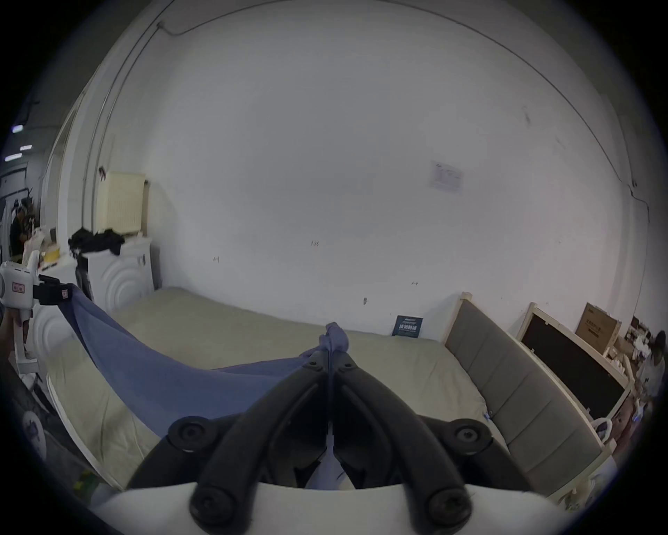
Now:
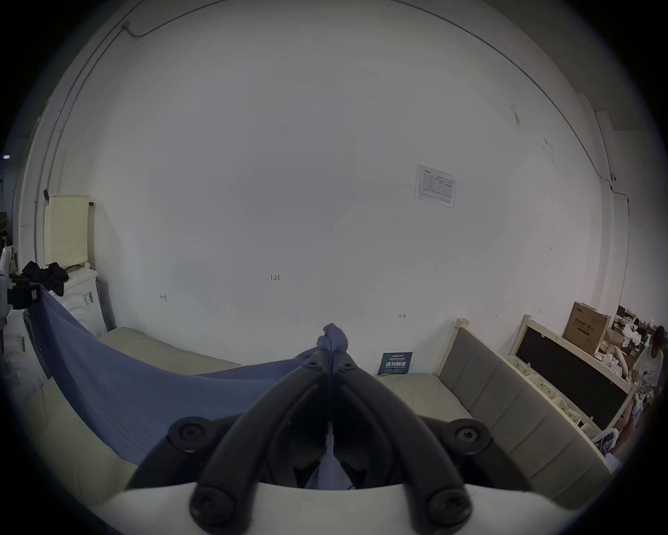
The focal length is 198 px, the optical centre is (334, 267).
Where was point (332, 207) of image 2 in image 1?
[361, 192]
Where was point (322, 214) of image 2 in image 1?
[353, 197]
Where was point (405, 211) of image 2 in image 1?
[418, 197]
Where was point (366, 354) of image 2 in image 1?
[383, 315]
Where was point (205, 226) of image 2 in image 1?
[259, 202]
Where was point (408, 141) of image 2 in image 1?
[422, 141]
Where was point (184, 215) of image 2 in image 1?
[241, 193]
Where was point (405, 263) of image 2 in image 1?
[418, 239]
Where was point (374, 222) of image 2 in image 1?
[394, 204]
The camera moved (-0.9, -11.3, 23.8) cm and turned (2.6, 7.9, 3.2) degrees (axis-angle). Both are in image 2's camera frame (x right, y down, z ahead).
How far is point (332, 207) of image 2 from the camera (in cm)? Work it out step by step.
In image 1: (361, 192)
Lens distortion: small
With the camera's turn undone = (361, 192) rotated by (-2.6, -7.9, -3.2) degrees = (329, 202)
Shift in y = 202 - 207 = -5 px, too small to triangulate
Depth by eye ~ 78.5 cm
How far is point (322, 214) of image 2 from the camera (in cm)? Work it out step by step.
In image 1: (353, 197)
Lens distortion: small
With the camera's turn undone = (353, 197) rotated by (-2.6, -7.9, -3.2) degrees = (322, 207)
Shift in y = 207 - 214 = -7 px, too small to triangulate
Depth by eye ~ 78.8 cm
